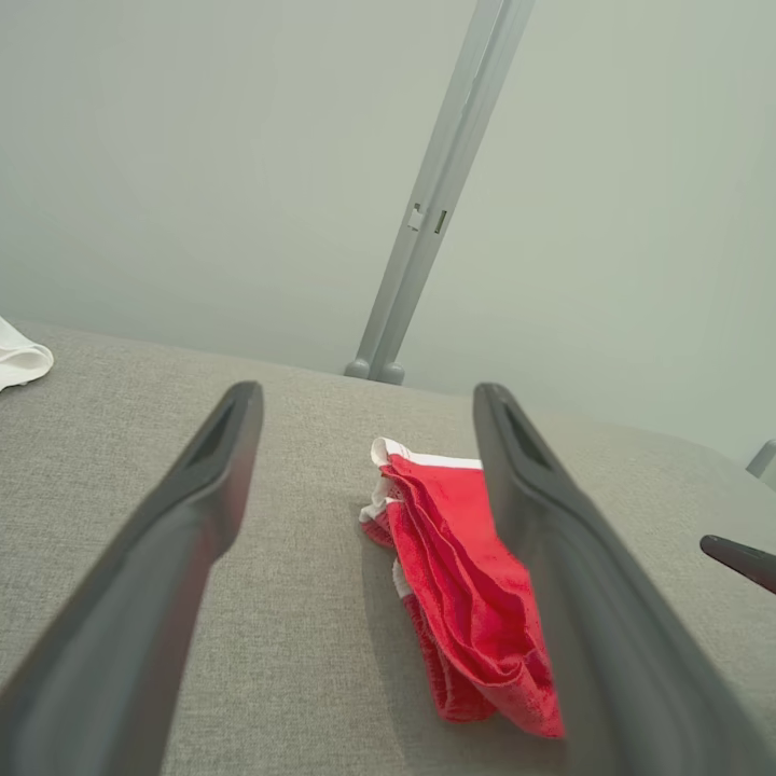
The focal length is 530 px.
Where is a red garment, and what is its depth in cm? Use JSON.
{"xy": [468, 596], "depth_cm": 22.7}
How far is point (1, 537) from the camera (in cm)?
25.1
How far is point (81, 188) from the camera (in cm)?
66.3
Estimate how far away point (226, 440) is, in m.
0.087
